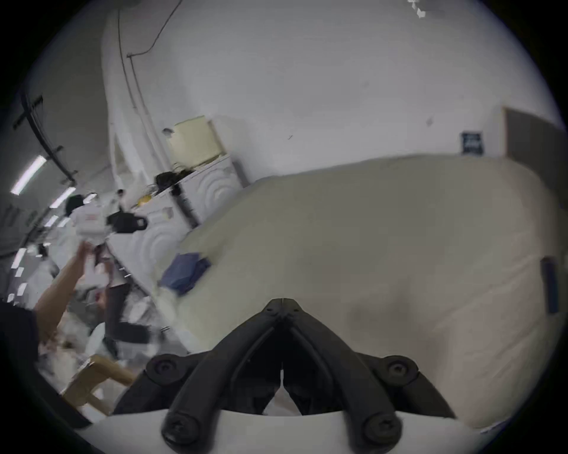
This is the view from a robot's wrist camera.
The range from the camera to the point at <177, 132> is 112.0 cm.
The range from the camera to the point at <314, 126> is 101.4 cm.
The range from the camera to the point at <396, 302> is 23.6 cm.
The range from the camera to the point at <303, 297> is 33.3 cm.
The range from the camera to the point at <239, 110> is 118.2 cm.
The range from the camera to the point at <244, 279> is 44.9 cm.
